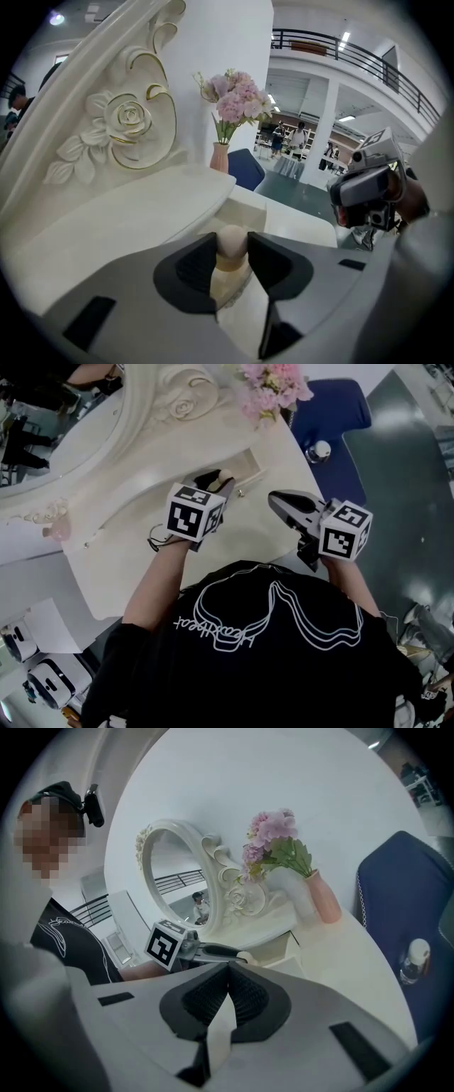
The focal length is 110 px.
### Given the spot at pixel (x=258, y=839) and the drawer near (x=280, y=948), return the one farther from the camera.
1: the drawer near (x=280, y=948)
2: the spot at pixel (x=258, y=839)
1

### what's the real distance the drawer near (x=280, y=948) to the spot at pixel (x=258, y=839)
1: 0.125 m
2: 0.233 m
2

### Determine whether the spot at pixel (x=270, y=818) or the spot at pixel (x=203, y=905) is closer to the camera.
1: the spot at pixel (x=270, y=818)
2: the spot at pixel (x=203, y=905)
1

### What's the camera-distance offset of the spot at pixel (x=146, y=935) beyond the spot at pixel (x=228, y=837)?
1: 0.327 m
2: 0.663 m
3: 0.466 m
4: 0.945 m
2

